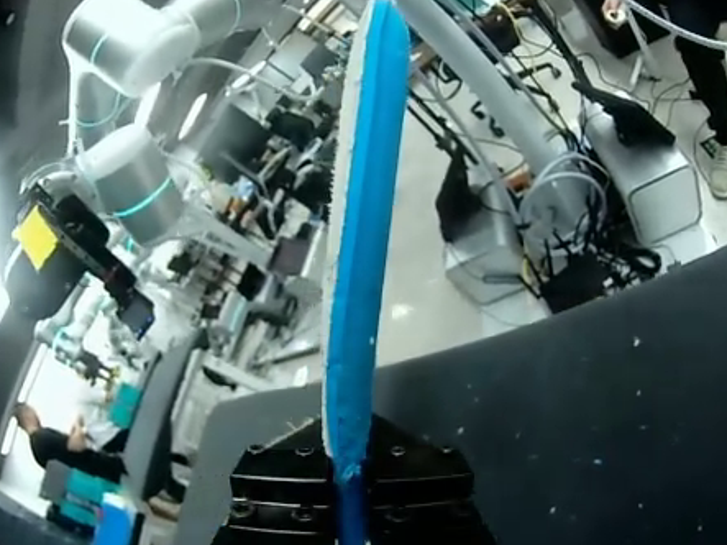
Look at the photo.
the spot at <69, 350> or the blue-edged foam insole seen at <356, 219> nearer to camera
The blue-edged foam insole seen at <356, 219>

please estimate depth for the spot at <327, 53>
354.3cm

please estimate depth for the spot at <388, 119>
6.3cm

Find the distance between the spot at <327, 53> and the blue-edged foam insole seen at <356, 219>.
437.6cm

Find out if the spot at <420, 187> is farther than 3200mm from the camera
No

